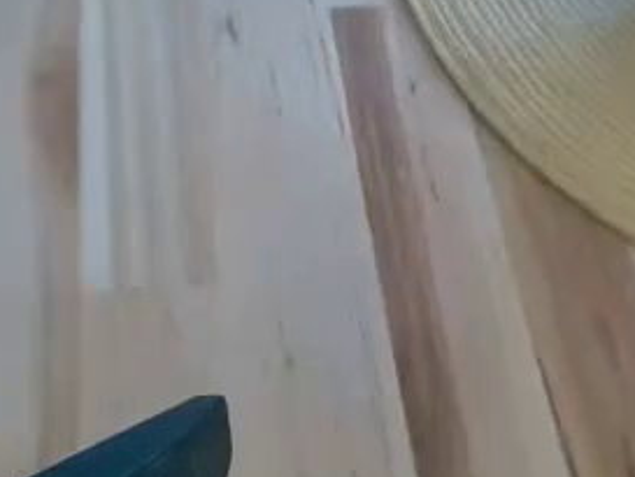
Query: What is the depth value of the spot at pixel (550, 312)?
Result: 232 millimeters
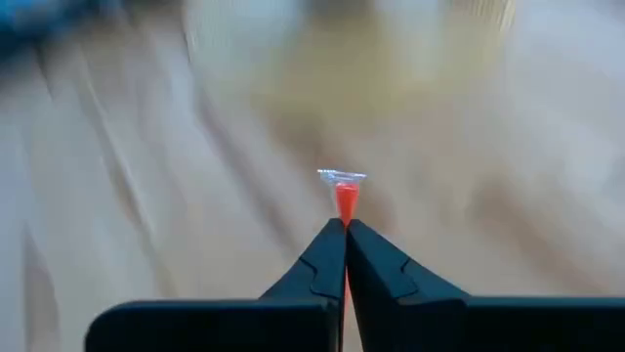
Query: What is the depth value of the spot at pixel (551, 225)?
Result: 221 millimeters
